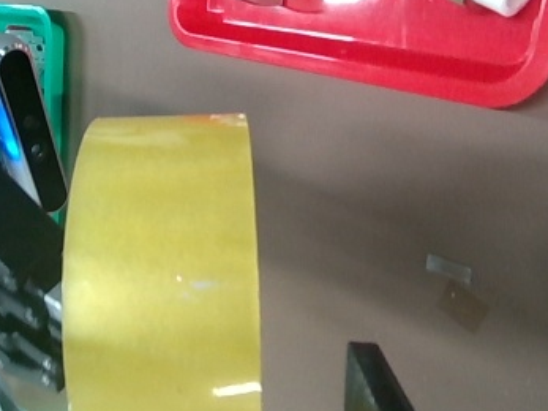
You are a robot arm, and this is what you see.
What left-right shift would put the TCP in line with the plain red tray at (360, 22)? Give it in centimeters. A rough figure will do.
right by 12 centimeters
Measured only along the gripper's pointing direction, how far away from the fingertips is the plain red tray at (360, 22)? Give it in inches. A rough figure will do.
approximately 11 inches
